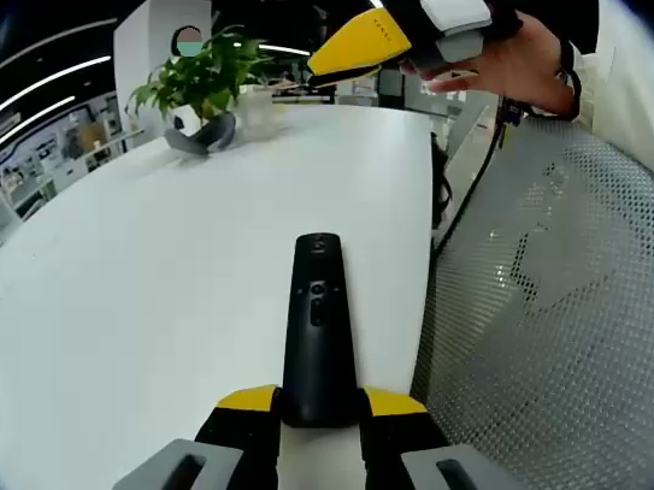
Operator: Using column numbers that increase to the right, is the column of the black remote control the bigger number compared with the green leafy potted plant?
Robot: Yes.
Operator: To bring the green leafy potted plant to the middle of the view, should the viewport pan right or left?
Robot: Left.
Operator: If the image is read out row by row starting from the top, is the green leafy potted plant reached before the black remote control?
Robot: Yes.
